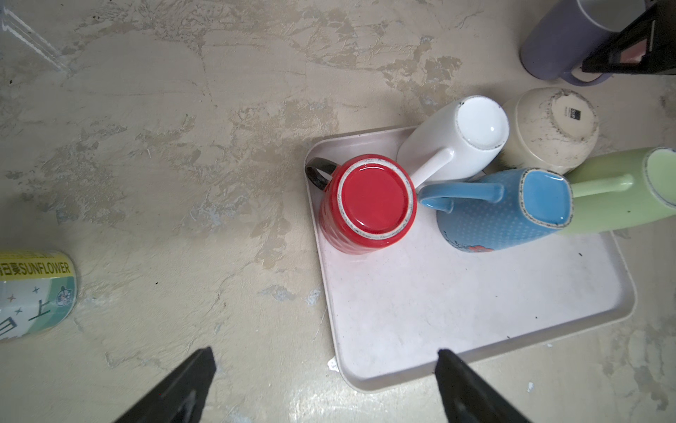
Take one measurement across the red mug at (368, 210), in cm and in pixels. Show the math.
Real span ≈ 7.6 cm
Edges: (352, 158), (380, 248)
Span in the image = √((380 − 352)² + (248 − 158)²) = 94 px
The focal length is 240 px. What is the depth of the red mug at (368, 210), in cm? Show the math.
Depth = focal length × real span ÷ span in the image = 240 × 7.6 ÷ 94 = 19.4 cm
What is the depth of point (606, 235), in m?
0.31
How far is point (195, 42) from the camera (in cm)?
30.8
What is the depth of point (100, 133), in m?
0.28
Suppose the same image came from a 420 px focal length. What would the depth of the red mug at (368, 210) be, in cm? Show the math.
Depth = focal length × real span ÷ span in the image = 420 × 7.6 ÷ 94 = 34.0 cm
